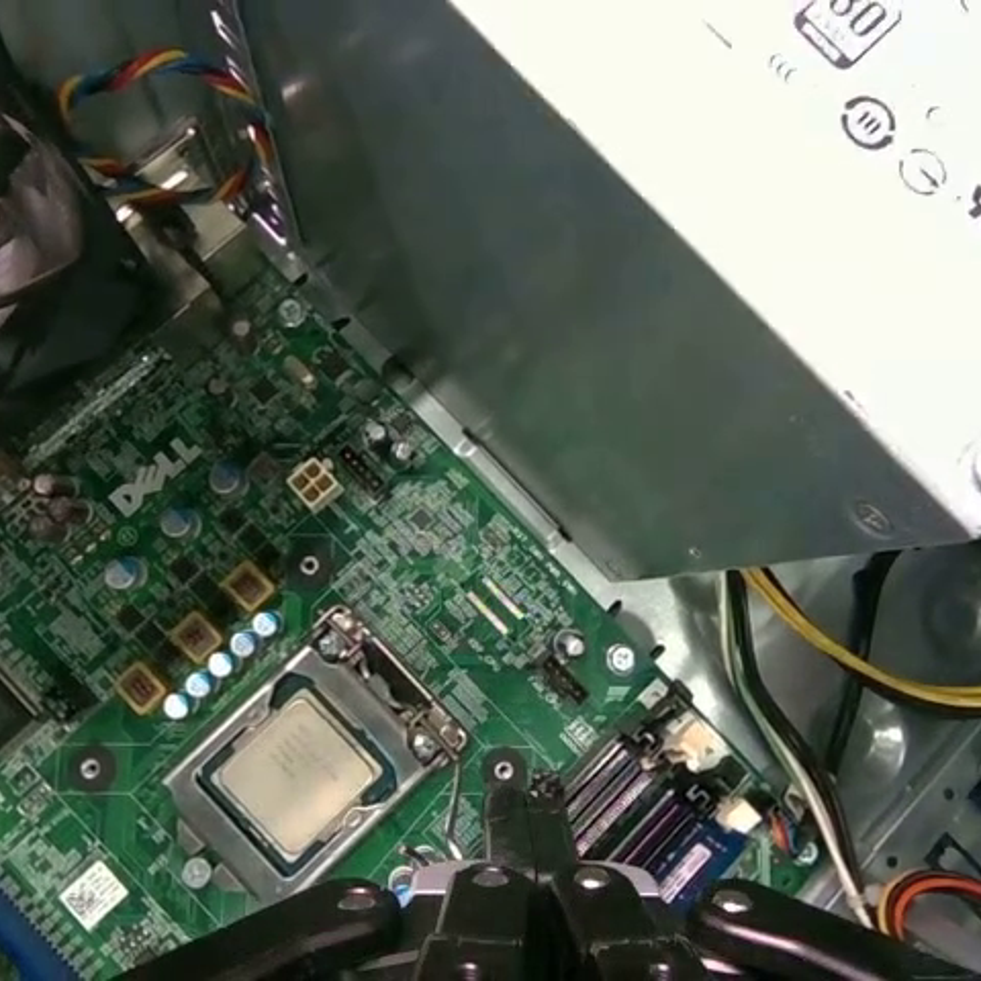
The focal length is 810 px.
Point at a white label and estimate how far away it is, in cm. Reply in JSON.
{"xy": [95, 894], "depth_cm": 19.6}
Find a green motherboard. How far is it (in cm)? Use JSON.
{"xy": [240, 475], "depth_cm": 20.9}
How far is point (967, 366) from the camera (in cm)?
8.6
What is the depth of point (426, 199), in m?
0.130
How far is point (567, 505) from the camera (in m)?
0.208
